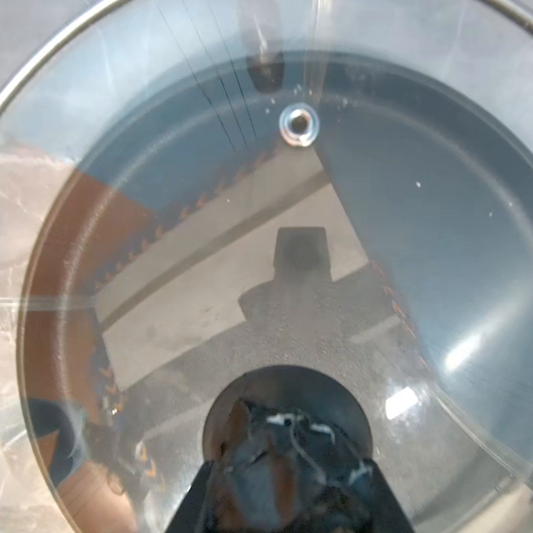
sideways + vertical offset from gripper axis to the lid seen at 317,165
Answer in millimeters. Shift 11 mm right and 56 mm up.
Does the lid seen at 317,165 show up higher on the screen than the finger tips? Yes.
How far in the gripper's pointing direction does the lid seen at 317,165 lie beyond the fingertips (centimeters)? 10.2 cm.
